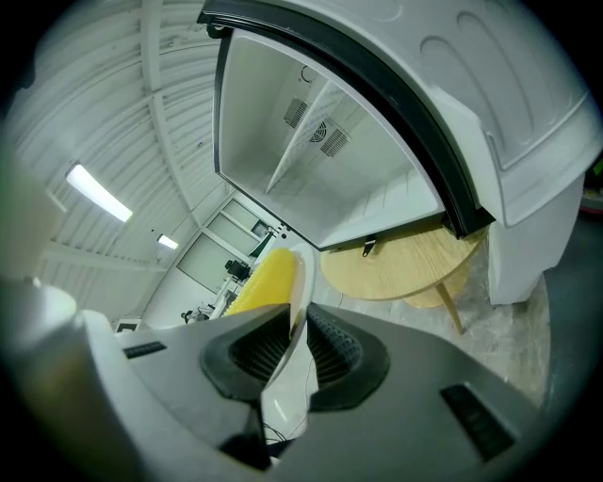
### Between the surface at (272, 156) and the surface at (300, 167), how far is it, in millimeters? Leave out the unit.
108

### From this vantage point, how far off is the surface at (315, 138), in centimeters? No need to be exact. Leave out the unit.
37

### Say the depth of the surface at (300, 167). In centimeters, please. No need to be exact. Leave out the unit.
50

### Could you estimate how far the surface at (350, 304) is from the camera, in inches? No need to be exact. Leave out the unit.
43

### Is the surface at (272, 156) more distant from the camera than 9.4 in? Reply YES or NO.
YES

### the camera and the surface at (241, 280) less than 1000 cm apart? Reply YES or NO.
YES

